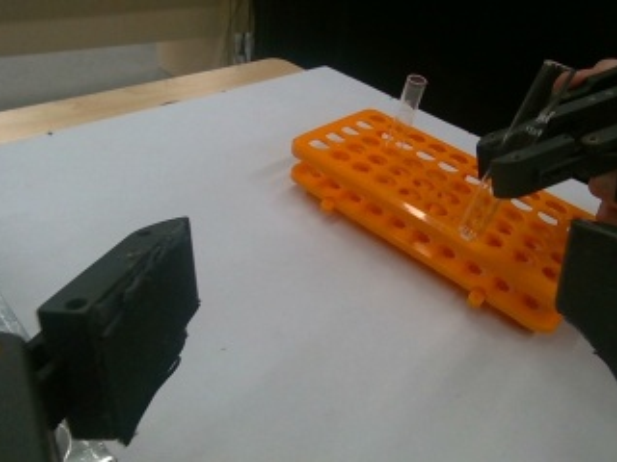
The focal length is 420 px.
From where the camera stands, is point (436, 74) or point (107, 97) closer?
point (107, 97)

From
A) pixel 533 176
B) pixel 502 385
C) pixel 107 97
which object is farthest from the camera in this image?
pixel 107 97

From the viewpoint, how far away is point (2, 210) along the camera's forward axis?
31.0 centimetres

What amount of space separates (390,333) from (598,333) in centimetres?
19.5

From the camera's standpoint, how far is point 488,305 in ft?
0.989

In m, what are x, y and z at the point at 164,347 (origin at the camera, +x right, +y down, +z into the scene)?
(-0.028, 0.023, 0.083)

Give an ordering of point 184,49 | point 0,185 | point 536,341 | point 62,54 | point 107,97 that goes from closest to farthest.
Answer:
point 536,341 → point 0,185 → point 107,97 → point 184,49 → point 62,54

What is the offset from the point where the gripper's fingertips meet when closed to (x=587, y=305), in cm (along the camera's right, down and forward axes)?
(4.2, 1.4, -2.7)

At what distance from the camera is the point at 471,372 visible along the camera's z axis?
0.841ft

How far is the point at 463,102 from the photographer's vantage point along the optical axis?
44.26 inches

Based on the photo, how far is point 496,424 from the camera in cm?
23.2

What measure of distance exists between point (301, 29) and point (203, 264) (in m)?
1.323

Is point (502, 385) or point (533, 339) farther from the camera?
point (533, 339)

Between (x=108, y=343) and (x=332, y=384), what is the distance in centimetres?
19.1

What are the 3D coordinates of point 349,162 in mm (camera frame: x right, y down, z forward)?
(33, -55, 334)

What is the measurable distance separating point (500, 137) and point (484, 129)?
0.998 m

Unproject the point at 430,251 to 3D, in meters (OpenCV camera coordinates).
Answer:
(0.091, 0.015, 0.306)

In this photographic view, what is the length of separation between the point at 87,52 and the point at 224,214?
7.898 feet

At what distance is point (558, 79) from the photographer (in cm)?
19.6

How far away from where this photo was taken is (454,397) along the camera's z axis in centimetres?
24.1

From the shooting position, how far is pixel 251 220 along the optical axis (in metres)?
0.340

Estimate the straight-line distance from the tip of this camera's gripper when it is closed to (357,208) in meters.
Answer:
0.228

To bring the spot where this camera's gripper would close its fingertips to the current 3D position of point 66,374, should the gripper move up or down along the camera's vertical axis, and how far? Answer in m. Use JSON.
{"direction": "down", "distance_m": 0.020}

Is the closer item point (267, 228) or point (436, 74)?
point (267, 228)

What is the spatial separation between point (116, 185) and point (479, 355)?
30.5 cm

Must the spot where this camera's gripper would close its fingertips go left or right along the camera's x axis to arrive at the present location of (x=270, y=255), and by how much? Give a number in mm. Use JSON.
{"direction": "left", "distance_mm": 44}

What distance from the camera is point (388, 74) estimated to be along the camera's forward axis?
1282 mm
